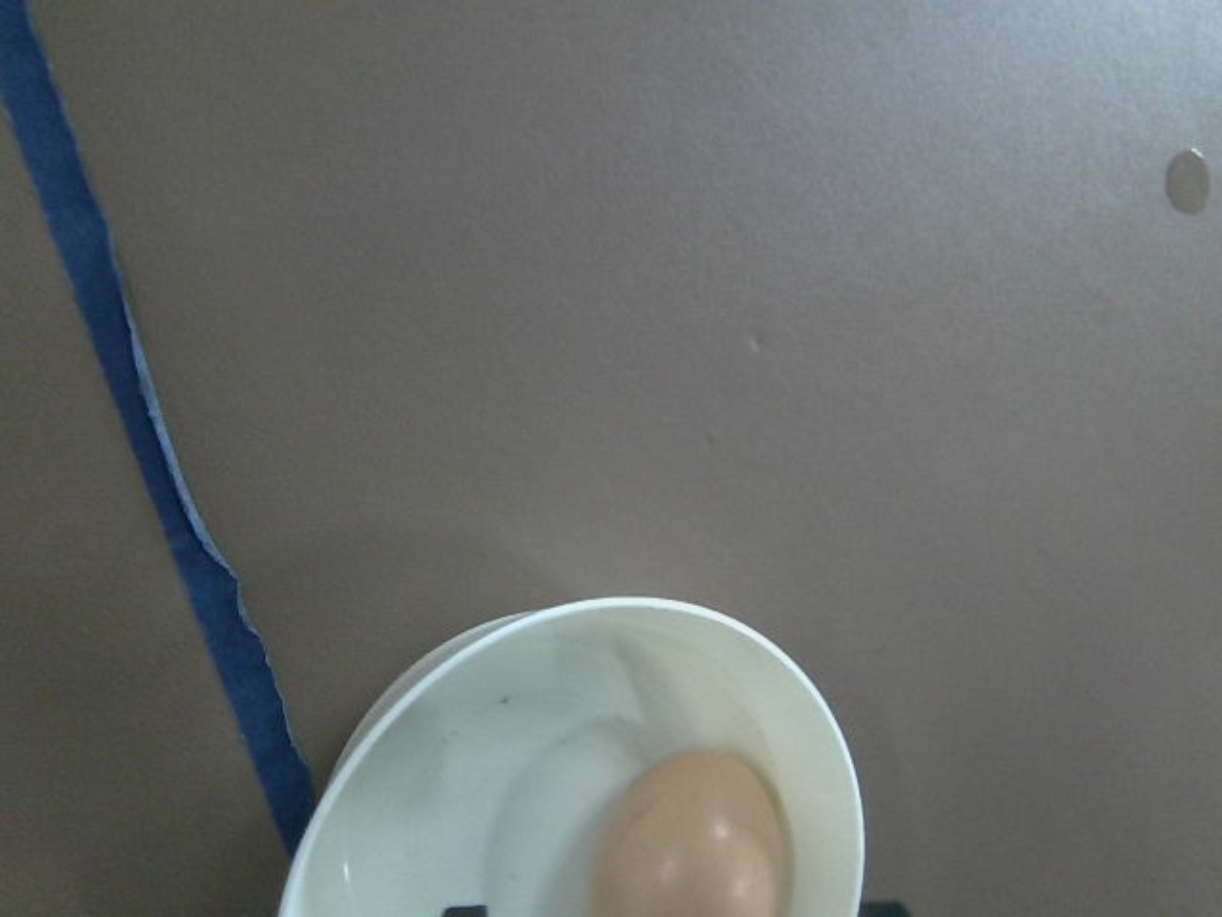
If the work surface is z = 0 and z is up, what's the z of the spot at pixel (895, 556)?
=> It's 0.000 metres up.
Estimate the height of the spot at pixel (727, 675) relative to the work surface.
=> It's 0.023 metres up.
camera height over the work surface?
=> The camera is at 0.198 metres.
